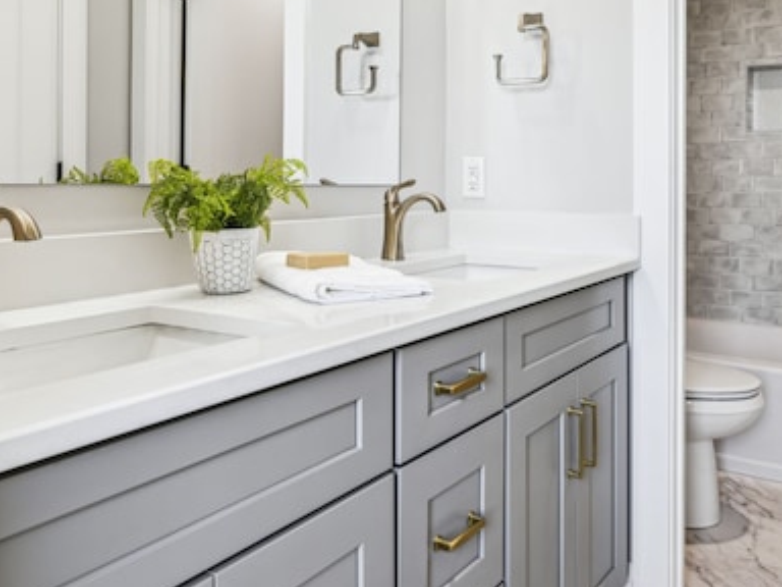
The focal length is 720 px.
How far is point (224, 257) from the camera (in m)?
1.261
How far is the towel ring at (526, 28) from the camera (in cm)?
200.8
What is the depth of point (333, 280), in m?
1.227
